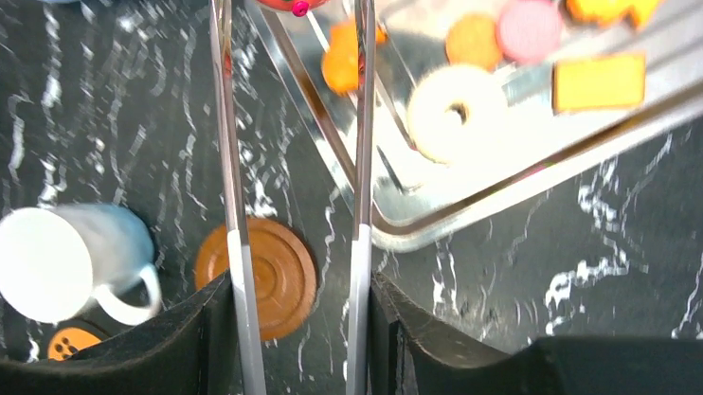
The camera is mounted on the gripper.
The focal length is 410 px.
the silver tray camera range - 326 mm
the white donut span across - 68 mm
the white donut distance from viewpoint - 283 mm
